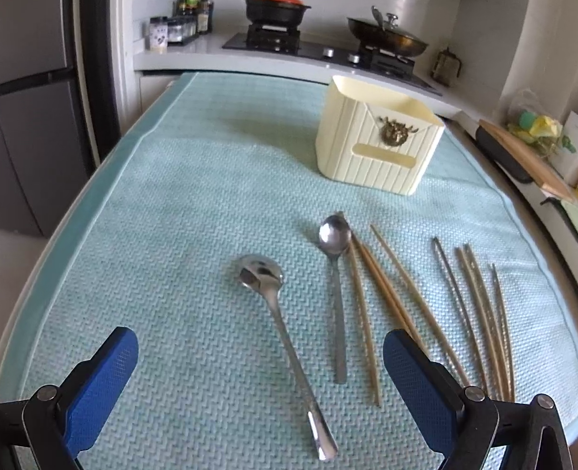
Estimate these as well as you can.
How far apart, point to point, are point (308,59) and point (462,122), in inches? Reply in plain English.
Measured point to point, point (308,59) and point (462,122) are 20.8 in apart.
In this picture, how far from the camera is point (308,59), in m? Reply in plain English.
In this image, the depth of point (308,59) is roughly 0.780 m.
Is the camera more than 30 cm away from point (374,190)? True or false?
True.
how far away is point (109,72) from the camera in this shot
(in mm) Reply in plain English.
Point (109,72) appears at a camera distance of 614 mm.
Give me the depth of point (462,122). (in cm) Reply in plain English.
Point (462,122) has a depth from the camera of 79.3 cm.
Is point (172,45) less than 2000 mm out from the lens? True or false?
True.
